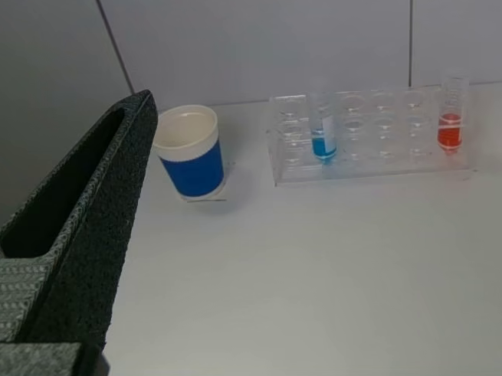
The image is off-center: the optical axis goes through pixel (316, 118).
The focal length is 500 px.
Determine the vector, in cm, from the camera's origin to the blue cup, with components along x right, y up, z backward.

-14.7, -1.6, -56.2

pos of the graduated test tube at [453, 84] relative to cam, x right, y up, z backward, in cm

18.9, 4.6, -68.5

